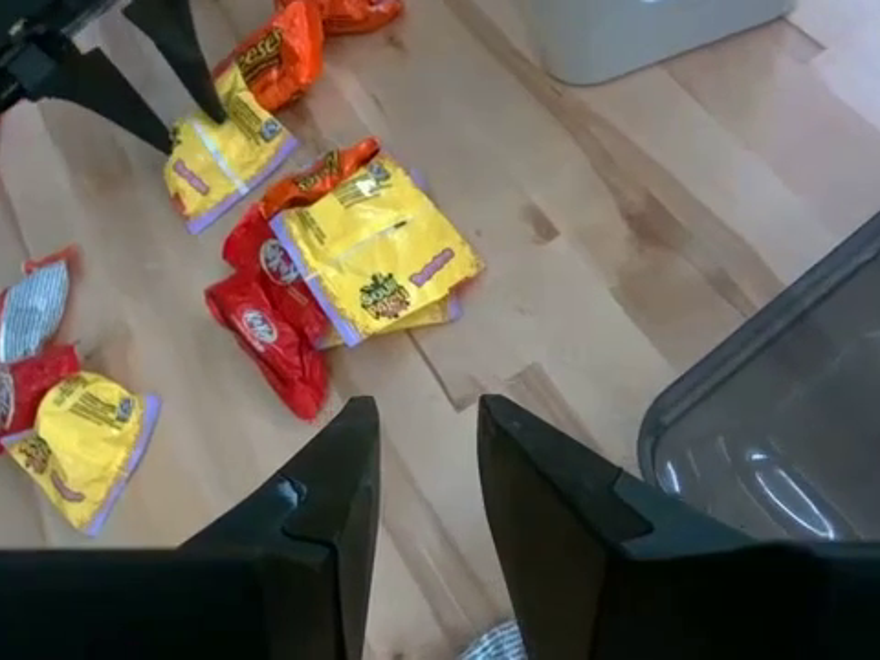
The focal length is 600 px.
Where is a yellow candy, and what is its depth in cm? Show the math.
Position in the image: (81, 451)
Edge pixels: (48, 497), (113, 382)
Apparent span = sqrt((113 - 48)^2 + (497 - 382)^2) = 132 px
Real span ≈ 6.7 cm
Distance = focal length * real span / apparent span = 600 * 6.7 / 132 = 30.5 cm
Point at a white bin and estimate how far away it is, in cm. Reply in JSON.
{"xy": [602, 37], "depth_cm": 29.9}
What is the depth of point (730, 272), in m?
0.257
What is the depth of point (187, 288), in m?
0.335
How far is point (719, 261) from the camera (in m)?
0.260
